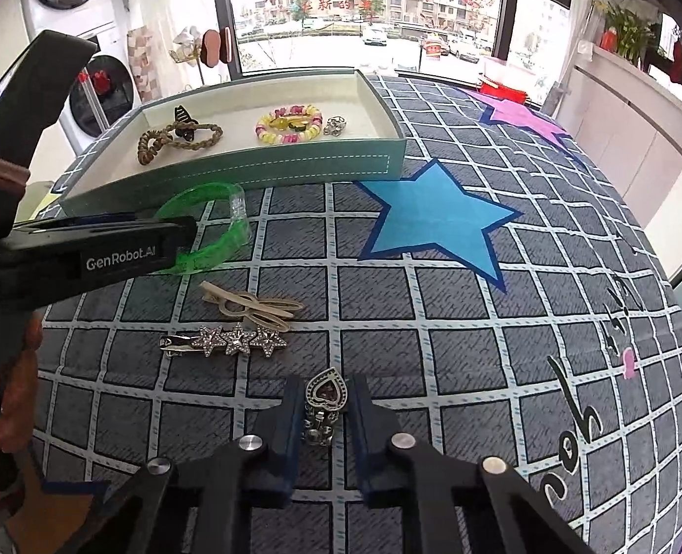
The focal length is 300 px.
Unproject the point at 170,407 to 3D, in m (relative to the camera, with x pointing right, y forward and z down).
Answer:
(-0.080, 0.115, 0.059)

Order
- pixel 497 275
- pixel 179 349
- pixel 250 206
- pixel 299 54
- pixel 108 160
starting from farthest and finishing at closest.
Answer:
1. pixel 299 54
2. pixel 108 160
3. pixel 250 206
4. pixel 497 275
5. pixel 179 349

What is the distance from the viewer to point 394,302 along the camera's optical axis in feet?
0.502

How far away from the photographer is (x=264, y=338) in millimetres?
134

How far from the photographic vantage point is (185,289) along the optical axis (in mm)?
156

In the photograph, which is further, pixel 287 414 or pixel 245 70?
pixel 245 70

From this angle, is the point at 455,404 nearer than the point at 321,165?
Yes

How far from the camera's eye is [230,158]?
0.183 m

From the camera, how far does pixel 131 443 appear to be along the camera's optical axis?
0.335 ft

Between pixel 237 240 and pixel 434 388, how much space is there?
132 mm

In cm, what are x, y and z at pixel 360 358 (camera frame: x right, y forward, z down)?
(0.9, 13.4, 3.7)

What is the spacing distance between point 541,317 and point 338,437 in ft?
0.433

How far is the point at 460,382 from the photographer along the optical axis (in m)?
0.127

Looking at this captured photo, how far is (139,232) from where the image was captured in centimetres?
9.9

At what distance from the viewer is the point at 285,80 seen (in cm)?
31.1

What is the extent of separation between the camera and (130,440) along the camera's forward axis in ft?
0.338

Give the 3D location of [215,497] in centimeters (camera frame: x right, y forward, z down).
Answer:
(-2.8, 5.0, 4.9)

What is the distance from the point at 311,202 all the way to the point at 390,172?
0.063 m

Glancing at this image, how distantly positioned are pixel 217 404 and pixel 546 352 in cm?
17.1

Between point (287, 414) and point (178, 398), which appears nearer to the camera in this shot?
point (287, 414)

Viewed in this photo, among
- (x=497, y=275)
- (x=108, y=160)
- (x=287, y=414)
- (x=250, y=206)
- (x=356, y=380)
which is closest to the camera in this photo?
(x=287, y=414)

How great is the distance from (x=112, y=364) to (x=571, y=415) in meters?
0.250

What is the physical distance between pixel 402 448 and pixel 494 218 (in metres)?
0.181
